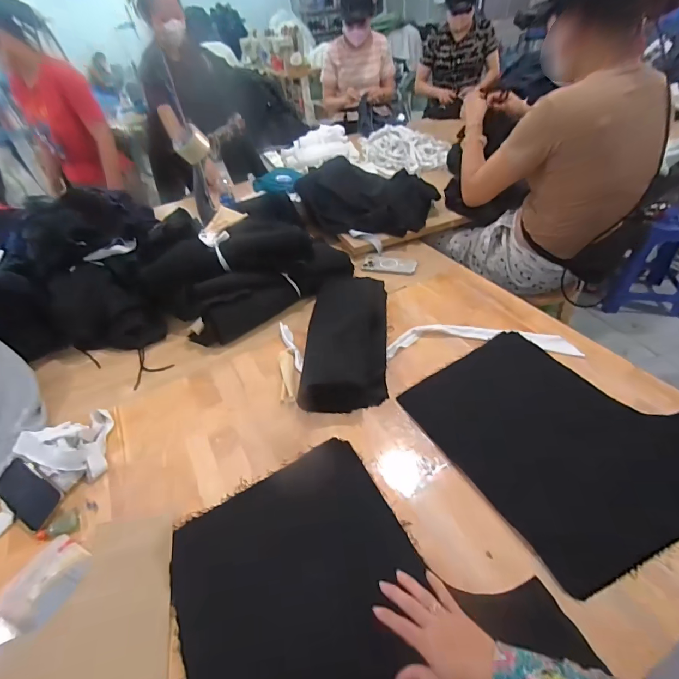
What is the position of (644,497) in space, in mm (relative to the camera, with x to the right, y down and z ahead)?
(423, 220, 537)

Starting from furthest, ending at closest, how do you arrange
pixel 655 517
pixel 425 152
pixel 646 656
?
pixel 425 152, pixel 655 517, pixel 646 656

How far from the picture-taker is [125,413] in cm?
78.5

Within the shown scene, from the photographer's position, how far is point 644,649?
450 millimetres

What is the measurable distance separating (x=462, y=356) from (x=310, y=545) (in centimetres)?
48.9

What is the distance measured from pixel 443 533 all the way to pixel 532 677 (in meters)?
0.204

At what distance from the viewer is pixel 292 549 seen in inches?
22.39

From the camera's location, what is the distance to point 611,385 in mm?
757

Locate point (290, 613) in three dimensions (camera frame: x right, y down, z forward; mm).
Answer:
(-70, 386, 522)

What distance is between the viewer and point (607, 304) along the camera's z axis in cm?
188.1

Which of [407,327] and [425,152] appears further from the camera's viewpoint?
[425,152]

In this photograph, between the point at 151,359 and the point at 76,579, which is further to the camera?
the point at 151,359

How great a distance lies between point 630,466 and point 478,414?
0.253 metres

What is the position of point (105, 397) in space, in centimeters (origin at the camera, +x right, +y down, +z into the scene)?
(-51.8, 13.0, 81.7)

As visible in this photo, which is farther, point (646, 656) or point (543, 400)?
point (543, 400)

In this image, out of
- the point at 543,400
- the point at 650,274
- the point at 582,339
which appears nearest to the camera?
the point at 543,400

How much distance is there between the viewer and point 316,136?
1642 mm

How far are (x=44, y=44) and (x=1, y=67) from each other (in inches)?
7.60

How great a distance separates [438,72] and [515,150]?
1.735 m

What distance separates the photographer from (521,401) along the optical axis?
27.64 inches

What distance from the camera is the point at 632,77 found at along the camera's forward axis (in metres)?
0.873

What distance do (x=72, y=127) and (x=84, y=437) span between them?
4.987 ft

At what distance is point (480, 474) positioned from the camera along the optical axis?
2.405 ft
